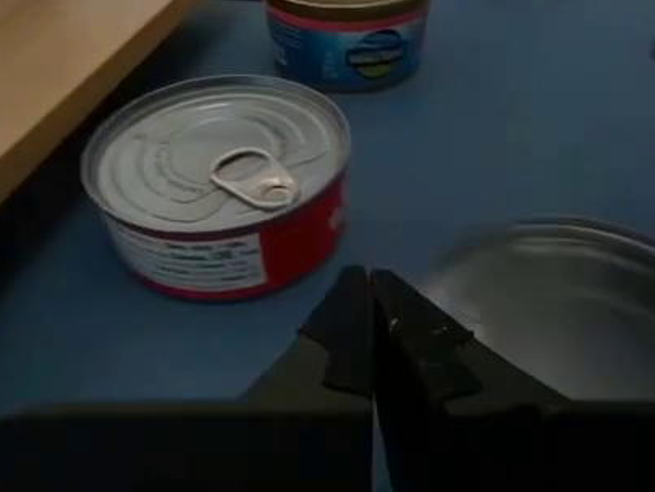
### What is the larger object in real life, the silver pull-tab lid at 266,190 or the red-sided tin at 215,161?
the red-sided tin

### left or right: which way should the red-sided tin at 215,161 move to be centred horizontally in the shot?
right

